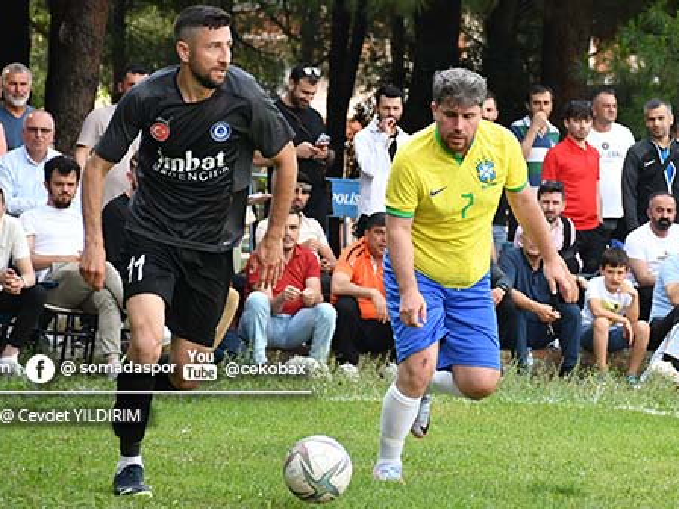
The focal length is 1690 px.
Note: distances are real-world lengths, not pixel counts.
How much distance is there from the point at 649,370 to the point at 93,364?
4.71m

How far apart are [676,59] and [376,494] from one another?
994cm

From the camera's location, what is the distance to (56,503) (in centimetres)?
801

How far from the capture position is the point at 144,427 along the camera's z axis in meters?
8.33

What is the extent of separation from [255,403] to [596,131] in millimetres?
5740

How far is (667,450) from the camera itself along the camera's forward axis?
410 inches

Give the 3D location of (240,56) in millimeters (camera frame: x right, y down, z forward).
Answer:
(-1477, -2943, 25141)

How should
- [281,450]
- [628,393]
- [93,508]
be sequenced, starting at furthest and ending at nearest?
[628,393] > [281,450] > [93,508]

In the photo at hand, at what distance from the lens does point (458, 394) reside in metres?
9.31

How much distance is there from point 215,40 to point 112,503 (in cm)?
231

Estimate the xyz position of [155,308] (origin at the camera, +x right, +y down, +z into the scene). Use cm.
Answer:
(-91, 27, 835)

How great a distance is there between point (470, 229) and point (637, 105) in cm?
908

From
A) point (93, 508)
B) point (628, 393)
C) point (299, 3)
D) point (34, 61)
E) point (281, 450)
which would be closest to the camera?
point (93, 508)

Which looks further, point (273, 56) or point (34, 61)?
point (34, 61)

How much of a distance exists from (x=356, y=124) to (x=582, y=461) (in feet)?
56.0

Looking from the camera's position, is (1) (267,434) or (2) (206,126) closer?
(2) (206,126)

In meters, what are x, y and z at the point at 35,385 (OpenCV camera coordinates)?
(-2.22, 0.96, 12.31)

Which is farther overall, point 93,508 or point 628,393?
point 628,393

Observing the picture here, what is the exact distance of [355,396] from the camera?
12.5m

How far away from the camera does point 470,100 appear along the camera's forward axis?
849 cm

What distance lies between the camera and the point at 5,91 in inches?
581

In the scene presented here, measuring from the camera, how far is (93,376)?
1269 centimetres

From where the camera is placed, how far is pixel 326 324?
44.7 feet
